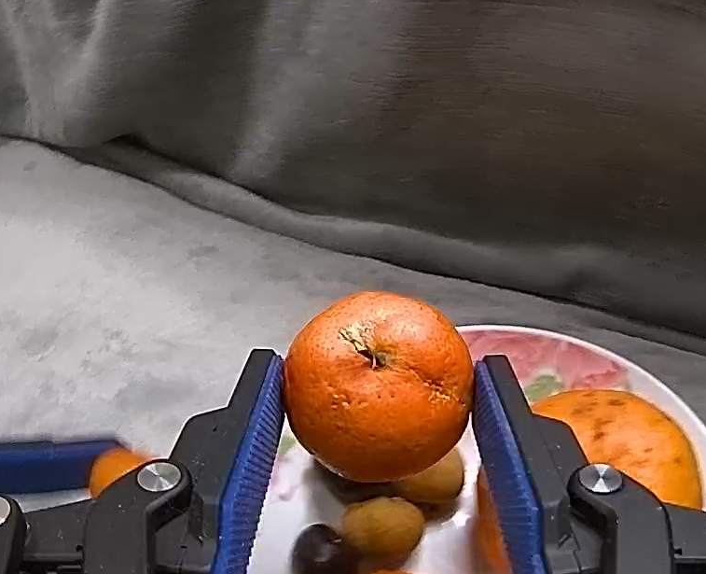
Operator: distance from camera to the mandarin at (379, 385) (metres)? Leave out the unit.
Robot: 0.110
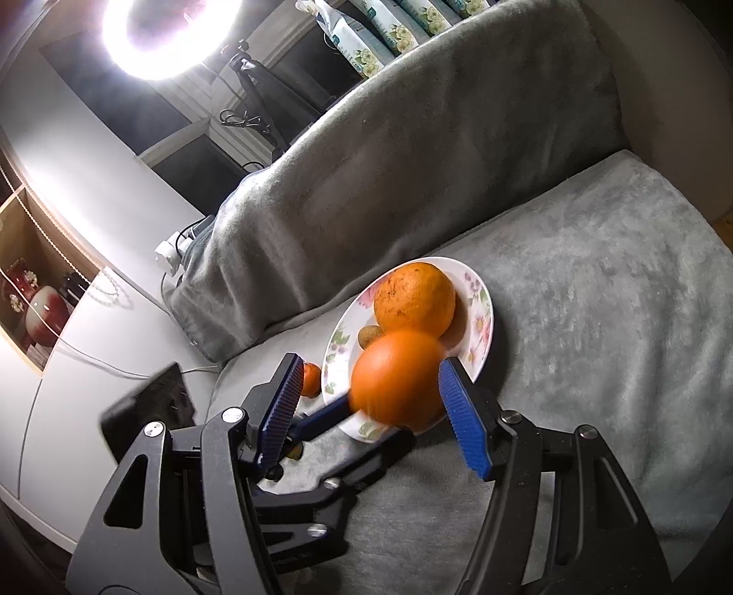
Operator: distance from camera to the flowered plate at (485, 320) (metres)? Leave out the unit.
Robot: 0.192
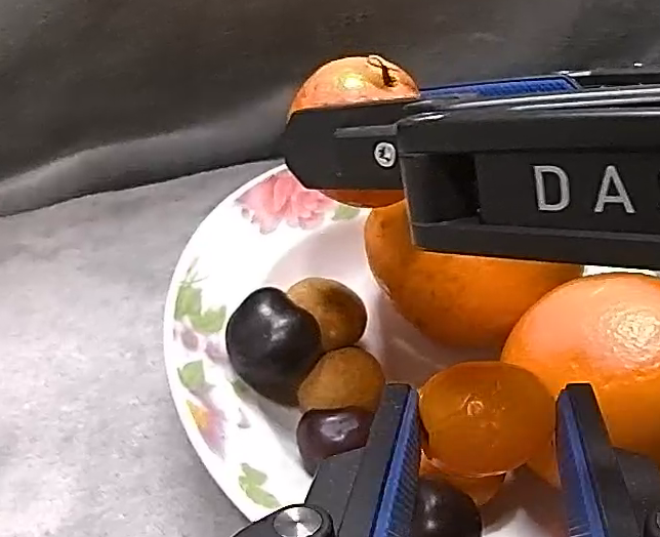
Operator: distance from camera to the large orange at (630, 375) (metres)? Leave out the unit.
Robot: 0.130
